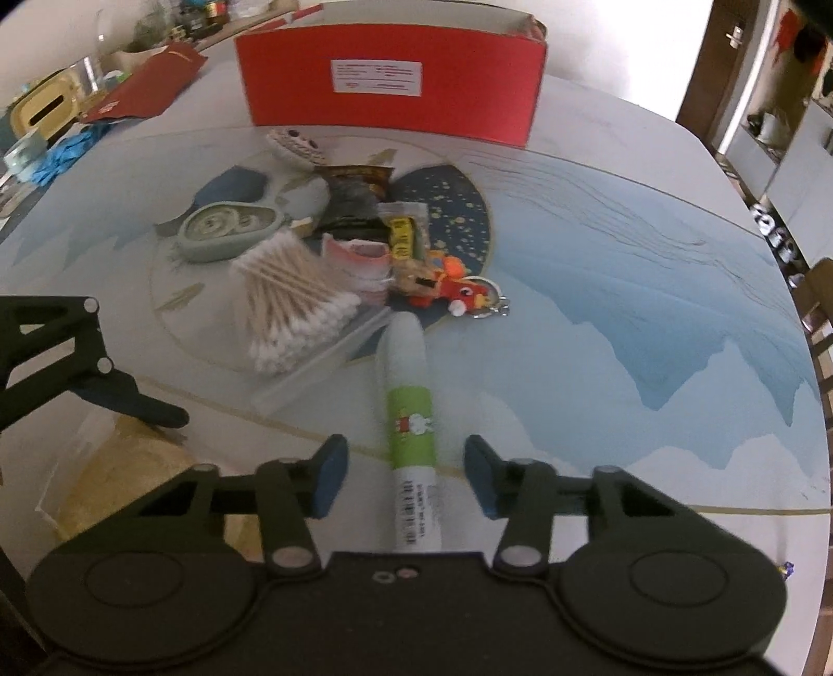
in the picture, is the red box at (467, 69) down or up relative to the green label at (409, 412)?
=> up
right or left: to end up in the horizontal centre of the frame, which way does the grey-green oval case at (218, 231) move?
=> right
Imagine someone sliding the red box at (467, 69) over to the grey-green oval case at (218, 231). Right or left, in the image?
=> left
